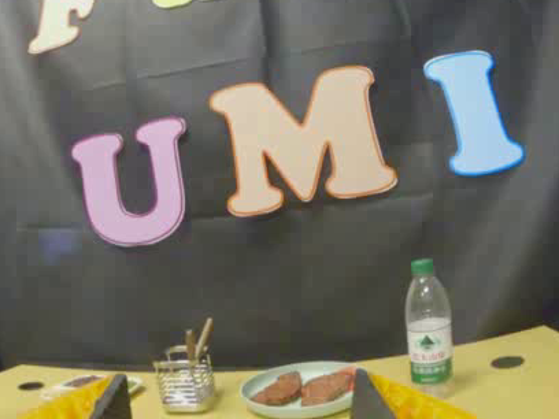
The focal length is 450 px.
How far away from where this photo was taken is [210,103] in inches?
39.42

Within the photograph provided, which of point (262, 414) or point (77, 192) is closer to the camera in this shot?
point (262, 414)

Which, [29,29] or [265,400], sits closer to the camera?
[265,400]

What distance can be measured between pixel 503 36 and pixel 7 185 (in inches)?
52.92

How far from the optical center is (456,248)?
894 millimetres

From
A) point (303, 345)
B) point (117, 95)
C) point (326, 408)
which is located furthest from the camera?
point (117, 95)

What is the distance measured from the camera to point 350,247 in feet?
3.047

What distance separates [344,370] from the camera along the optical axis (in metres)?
0.696

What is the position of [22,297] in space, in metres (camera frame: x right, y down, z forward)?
(-0.661, 0.266, 1.009)

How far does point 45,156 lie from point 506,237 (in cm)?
111.5

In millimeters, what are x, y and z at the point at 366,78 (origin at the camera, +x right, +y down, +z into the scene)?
(199, -335, 958)

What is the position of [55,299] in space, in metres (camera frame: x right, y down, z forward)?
(-0.554, 0.259, 1.001)

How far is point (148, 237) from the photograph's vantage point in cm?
99.1

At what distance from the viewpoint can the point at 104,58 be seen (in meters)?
1.056

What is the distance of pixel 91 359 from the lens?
0.979 m

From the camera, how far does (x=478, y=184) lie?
899mm

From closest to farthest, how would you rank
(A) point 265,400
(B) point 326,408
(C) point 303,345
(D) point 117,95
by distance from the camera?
(B) point 326,408
(A) point 265,400
(C) point 303,345
(D) point 117,95

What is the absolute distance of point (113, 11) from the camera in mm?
1074

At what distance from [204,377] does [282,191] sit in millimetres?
476

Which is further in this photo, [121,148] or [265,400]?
[121,148]

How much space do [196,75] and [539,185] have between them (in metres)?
0.829

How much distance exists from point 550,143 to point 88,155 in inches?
42.55

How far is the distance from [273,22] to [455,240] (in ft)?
2.344
